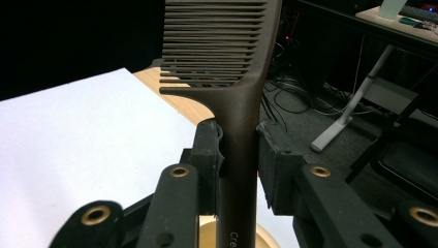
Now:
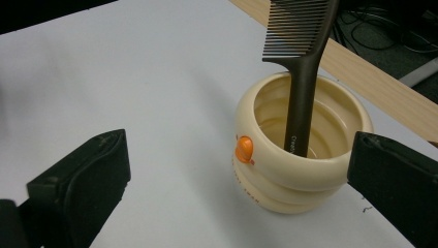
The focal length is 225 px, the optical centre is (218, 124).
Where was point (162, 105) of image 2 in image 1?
hidden
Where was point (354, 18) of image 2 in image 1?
[275, 86]
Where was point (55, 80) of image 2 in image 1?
out of view
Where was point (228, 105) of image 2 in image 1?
hidden
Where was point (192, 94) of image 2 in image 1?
hidden
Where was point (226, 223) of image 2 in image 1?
out of view
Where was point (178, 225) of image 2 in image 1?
out of view
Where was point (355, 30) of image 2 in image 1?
[277, 96]
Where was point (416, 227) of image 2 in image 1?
on the gripper
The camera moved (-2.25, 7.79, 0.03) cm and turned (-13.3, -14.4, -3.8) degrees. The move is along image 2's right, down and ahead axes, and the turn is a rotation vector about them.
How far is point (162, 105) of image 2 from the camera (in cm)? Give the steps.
Match in image 1: hidden, so can't triangulate
Depth by eye ≈ 29.8 cm
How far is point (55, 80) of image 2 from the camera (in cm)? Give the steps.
Match in image 1: out of view, so can't triangulate
Depth by eye ≈ 32.9 cm
